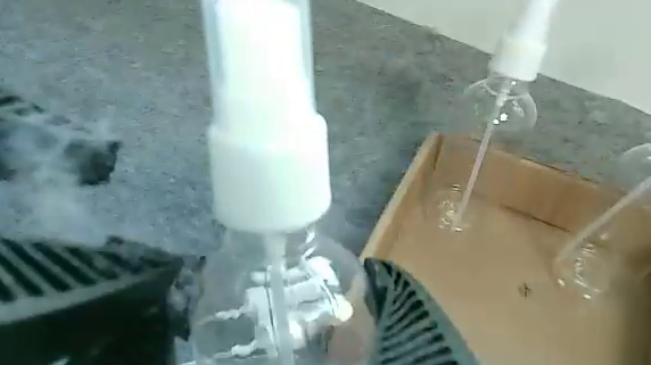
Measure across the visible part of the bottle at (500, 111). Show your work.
Real span ~ 3.8 cm
Edges: (465, 89), (529, 130)
Span in pixels = sqrt((529 - 465)**2 + (130 - 89)**2) = 76 px
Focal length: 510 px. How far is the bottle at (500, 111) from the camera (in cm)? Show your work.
Distance = focal length * real span / span in pixels = 510 * 3.8 / 76 = 25.5 cm
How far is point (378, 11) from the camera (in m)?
0.494
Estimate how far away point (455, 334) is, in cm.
9.5
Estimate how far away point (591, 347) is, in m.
0.263
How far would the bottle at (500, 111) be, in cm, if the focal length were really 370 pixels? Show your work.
Distance = focal length * real span / span in pixels = 370 * 3.8 / 76 = 18.5 cm
